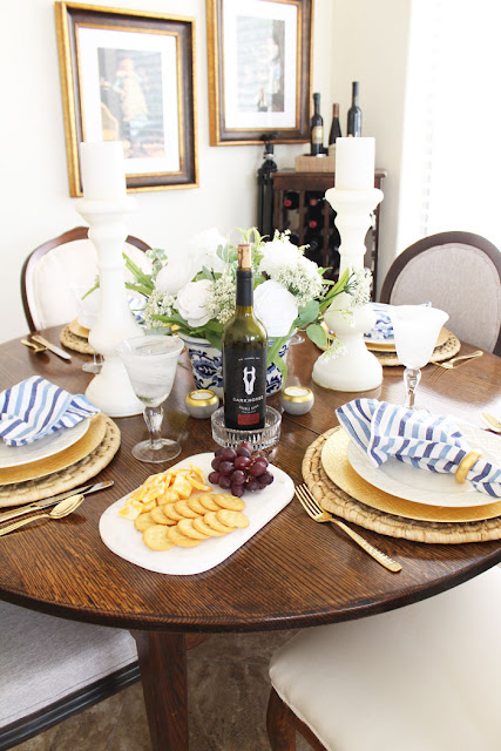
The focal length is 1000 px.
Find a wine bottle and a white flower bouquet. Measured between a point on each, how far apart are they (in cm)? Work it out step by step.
Wine bottle: pixel (245, 357), depth: about 153.2 cm
White flower bouquet: pixel (215, 289), depth: about 160.9 cm
Offset across the image: about 12.2 cm
Depth offset = 160.9 - 153.2 = 7.7 cm
Straight-line distance = sqrt(offset across the image^2 + depth offset^2) = sqrt(12.2^2 + 7.7^2) = 14.4 cm
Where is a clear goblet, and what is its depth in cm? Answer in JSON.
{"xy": [153, 388], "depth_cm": 154.6}
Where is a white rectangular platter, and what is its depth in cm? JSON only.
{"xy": [210, 547], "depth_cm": 135.0}
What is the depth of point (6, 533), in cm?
140.1
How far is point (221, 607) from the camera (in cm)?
126.2
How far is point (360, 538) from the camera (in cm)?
136.6
